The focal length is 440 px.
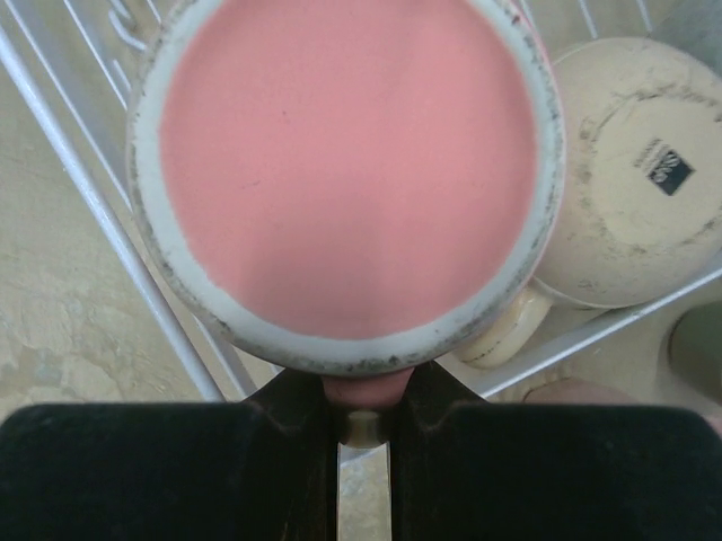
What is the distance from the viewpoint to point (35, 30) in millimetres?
239

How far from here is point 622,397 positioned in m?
0.288

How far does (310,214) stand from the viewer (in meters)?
0.060

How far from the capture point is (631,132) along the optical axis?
131 millimetres

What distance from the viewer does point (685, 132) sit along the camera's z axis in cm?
13.3

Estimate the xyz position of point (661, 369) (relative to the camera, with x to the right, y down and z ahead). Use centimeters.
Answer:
(19.5, 6.2, 29.1)

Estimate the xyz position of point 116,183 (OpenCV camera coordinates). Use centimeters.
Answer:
(-14.6, -5.4, 25.4)

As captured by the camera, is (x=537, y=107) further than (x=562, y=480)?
Yes

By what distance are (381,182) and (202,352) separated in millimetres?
242

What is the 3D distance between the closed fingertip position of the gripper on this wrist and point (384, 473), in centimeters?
18.3

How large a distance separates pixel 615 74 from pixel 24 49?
292mm

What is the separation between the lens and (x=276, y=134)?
0.058 meters

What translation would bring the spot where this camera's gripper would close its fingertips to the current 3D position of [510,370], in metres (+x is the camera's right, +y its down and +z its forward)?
(0.056, 0.021, 0.023)

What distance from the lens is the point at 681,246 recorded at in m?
0.137

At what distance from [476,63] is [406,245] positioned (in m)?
0.026

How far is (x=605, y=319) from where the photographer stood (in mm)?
158

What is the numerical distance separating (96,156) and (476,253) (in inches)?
10.34

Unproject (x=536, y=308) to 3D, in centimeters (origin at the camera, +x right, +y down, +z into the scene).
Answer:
(5.7, 1.1, 15.0)

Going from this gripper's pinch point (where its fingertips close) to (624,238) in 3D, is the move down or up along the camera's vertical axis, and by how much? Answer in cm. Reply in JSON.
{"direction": "up", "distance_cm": 2.8}

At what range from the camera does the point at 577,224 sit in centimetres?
13.4

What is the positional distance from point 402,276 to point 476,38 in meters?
0.034

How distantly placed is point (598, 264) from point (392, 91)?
0.105m

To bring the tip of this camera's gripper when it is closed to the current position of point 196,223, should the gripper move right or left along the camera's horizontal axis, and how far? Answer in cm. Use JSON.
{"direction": "left", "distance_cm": 2.2}

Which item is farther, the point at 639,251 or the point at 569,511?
the point at 639,251

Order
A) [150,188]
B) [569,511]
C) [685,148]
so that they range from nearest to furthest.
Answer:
[569,511], [150,188], [685,148]

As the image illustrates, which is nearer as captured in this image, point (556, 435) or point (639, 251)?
point (556, 435)

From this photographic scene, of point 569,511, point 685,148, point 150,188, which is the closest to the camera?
point 569,511
